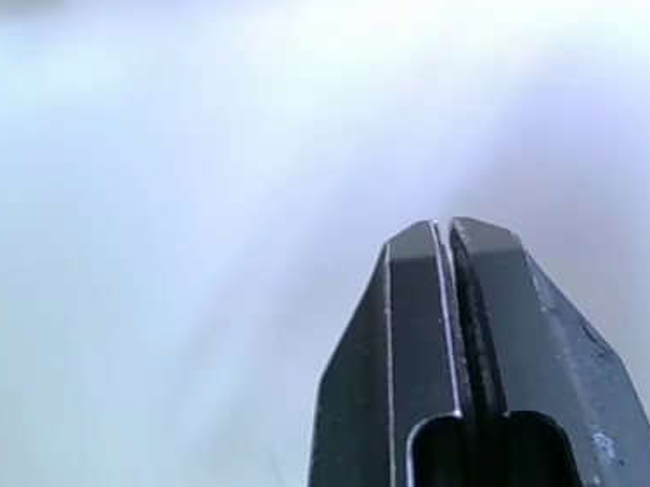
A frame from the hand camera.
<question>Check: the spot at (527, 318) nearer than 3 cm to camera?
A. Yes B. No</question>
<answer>B.</answer>
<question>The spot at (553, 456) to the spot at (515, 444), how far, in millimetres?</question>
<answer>3 mm.</answer>
